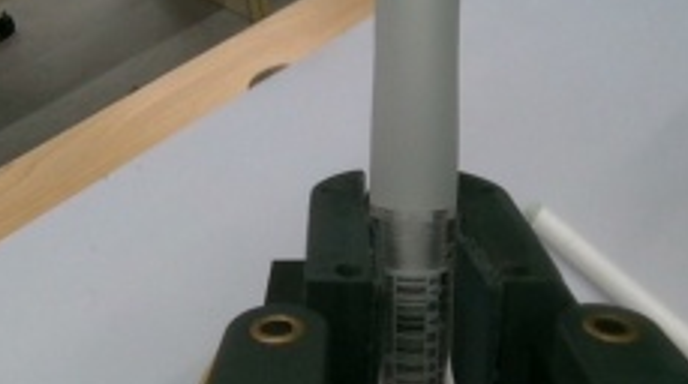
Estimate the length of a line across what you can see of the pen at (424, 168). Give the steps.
Real span: about 1.1 cm
Opposite edges: (370, 168), (454, 169)
Span in pixels = sqrt((454 - 370)^2 + (169 - 168)^2) = 84 px
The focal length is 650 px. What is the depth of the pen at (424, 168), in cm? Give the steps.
Depth = focal length * real span / span in pixels = 650 * 1.1 / 84 = 8.5 cm
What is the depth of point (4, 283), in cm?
34.0
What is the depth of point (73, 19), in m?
1.91
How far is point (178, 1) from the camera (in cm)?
191.4
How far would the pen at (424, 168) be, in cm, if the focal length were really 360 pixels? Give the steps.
Depth = focal length * real span / span in pixels = 360 * 1.1 / 84 = 4.7 cm
